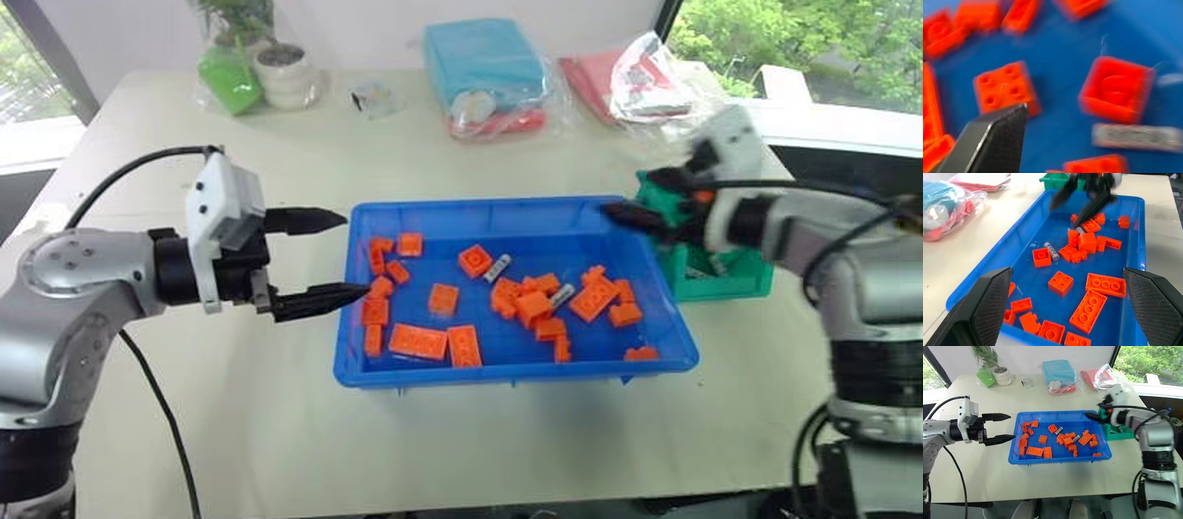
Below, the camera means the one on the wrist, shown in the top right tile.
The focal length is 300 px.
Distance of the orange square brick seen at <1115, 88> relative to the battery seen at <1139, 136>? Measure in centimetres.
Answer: Straight line: 3.3 centimetres.
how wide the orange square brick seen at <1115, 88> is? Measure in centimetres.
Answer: 3.9 centimetres or so.
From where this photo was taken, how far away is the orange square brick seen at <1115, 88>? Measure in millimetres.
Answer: Maybe 180 millimetres.
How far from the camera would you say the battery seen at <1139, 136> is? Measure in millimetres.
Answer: Looks like 165 millimetres.
